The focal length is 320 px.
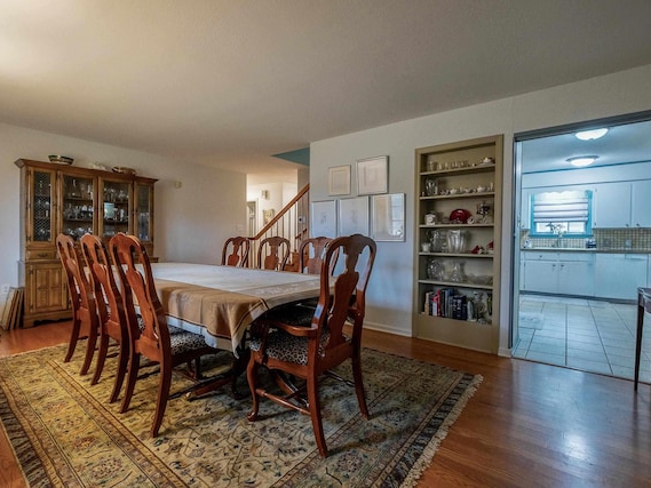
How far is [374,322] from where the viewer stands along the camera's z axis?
365 centimetres

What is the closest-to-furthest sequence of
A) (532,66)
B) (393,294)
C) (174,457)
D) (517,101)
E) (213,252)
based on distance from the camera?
1. (174,457)
2. (532,66)
3. (517,101)
4. (393,294)
5. (213,252)

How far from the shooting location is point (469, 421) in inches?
69.9

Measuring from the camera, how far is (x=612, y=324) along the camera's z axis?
3788 millimetres

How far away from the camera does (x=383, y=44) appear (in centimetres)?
204

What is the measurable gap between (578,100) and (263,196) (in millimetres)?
6619

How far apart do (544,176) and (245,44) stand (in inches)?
232

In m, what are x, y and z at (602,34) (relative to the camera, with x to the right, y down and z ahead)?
(1.68, -1.27, 1.89)

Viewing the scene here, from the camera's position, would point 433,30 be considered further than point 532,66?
No

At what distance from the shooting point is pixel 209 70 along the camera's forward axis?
94.7 inches

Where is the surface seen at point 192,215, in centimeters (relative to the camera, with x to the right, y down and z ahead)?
(-227, -49, 550)

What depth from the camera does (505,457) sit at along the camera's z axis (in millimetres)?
1476

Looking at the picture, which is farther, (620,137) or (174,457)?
(620,137)

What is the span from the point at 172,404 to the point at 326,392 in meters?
0.95

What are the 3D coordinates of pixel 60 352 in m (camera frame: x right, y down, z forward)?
(-2.29, 0.94, 2.79)

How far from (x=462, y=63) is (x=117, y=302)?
2.76m

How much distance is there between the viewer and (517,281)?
9.68 ft

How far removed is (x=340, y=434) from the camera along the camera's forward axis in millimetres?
1634

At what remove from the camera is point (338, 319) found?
5.30 feet

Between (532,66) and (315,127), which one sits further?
(315,127)

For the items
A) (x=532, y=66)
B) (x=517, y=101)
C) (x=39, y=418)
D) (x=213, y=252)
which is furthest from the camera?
(x=213, y=252)

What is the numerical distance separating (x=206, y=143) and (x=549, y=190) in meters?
5.96

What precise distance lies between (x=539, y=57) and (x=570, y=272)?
4642 millimetres
